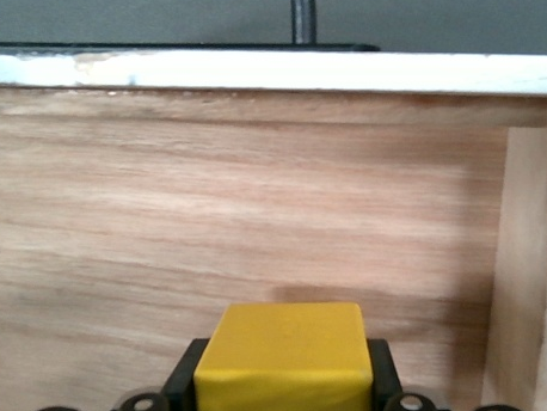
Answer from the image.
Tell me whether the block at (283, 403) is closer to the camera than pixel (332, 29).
yes
